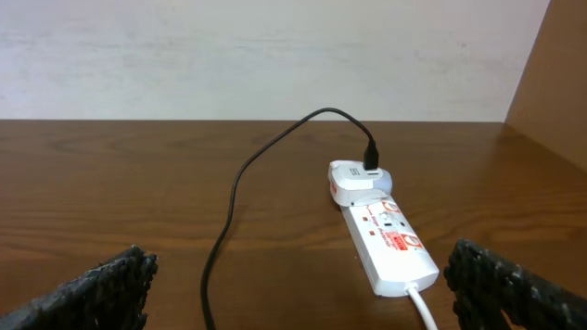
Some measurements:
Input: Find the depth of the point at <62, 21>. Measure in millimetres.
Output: Approx. 498 mm
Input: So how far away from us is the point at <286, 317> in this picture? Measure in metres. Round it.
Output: Approx. 0.26 m
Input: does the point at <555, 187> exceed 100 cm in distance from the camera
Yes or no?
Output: No
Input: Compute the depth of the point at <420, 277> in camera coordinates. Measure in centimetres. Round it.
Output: Approx. 28 cm
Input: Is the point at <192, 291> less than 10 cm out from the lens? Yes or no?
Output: No
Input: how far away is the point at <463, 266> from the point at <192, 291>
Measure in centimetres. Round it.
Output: Approx. 26 cm
